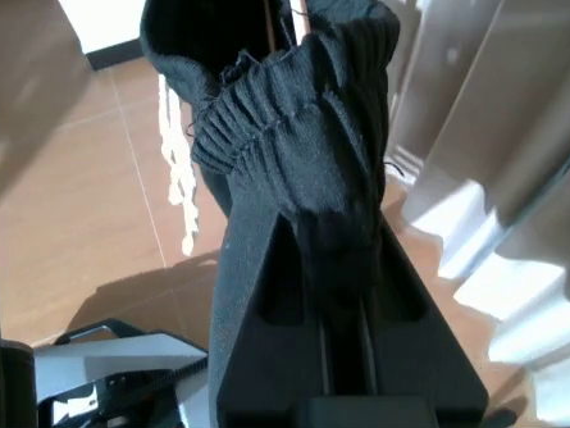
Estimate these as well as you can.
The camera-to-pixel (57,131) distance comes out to 1.6m.
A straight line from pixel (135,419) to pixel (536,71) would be 1.0m long.
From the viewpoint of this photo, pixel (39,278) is 1.3m away.
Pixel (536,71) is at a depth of 0.7m.
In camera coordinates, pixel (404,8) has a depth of 1.0m.
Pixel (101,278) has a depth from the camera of 1.3m.
